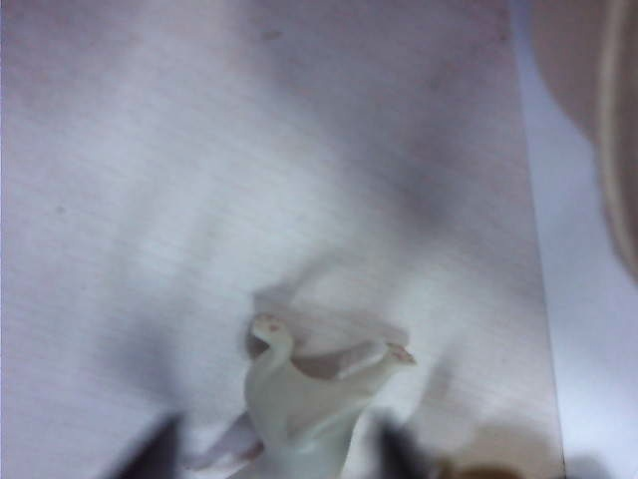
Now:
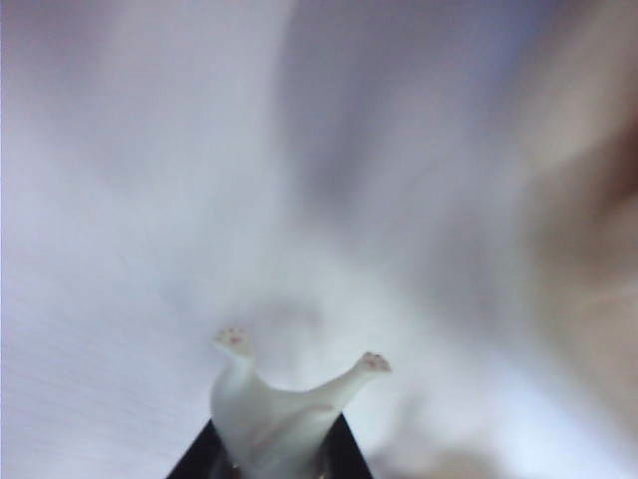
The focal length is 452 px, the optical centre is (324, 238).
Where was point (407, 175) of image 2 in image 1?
[428, 69]
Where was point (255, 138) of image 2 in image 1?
[208, 18]
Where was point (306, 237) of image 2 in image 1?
[292, 165]
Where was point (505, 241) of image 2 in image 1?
[561, 162]
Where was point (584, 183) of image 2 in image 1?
out of view
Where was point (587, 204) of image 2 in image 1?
out of view
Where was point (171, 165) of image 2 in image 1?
[93, 65]
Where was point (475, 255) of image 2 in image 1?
[519, 183]
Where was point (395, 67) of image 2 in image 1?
out of view
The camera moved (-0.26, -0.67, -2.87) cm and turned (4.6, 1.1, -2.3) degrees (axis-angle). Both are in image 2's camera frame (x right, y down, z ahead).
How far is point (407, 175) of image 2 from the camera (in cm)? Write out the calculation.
Same point in image 1: (428, 69)
Lens distortion: small
Without the rotation = (428, 69) rotated by (-4.6, -1.1, 2.3) degrees = (422, 114)
Disparity in y = 114 − 175 = -61 px
Pixels from centre = 114 − 238 = -124 px
Depth = (focal length × move down − pixels from centre × move ahead) ÷ disparity = (452 × (-0.67) − (-124) × (-2.87)) ÷ (-61) = (-302.84 − 355.88) ÷ (-61) = -658.72 ÷ (-61) = 10.8 cm
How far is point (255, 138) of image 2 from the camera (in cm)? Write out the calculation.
Same point in image 1: (208, 18)
Lens distortion: small
Without the rotation = (208, 18) rotated by (-4.6, -1.1, 2.3) degrees = (211, 56)
Disparity in y = 56 − 138 = -82 px
Pixels from centre = 56 − 238 = -182 px
Depth = (focal length × move down − pixels from centre × move ahead) ÷ disparity = (452 × (-0.67) − (-182) × (-2.87)) ÷ (-82) = (-302.84 − 522.34) ÷ (-82) = -825.18 ÷ (-82) = 10.1 cm
